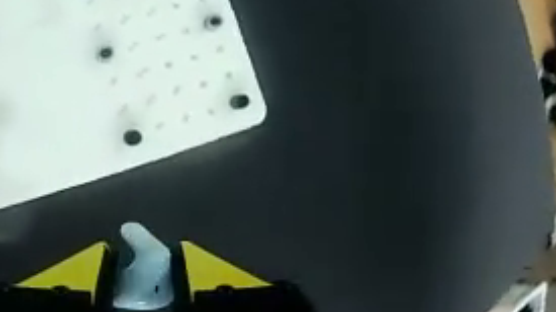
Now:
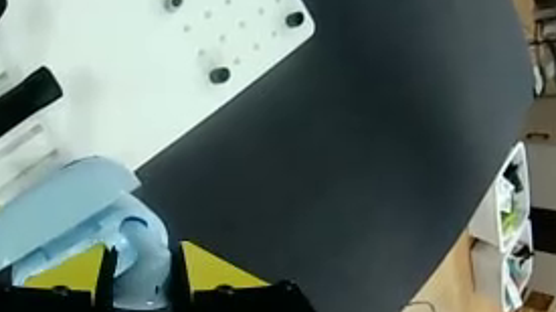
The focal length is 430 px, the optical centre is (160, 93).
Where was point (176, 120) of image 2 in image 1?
[76, 168]
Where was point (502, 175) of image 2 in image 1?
out of view
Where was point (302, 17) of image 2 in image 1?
[248, 101]
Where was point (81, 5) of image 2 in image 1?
[19, 35]
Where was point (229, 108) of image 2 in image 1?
[138, 172]
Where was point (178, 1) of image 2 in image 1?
[110, 53]
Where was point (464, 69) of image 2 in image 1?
[456, 202]
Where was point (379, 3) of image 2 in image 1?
[362, 106]
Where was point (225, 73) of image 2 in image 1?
[136, 137]
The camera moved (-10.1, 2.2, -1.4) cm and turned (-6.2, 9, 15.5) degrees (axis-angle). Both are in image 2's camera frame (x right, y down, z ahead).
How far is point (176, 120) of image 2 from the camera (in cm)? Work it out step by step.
Same point in image 1: (76, 168)
Lens distortion: small
With the camera's turn undone = (76, 168) rotated by (6.2, -9, -15.5) degrees = (24, 153)
Shift in x = 24 - 176 = -152 px
Pixels from centre = 24 - 160 = -136 px
Depth = (focal length * move right - pixels from centre * move ahead) / shift = (430 * (-10.1) - (-136) * (-1.4)) / (-152) = (-4343 - 190.4) / (-152) = -4533.4 / (-152) = 29.8 cm
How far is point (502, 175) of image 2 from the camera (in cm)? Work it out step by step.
Same point in image 1: out of view, so can't triangulate
Depth: about 124.1 cm
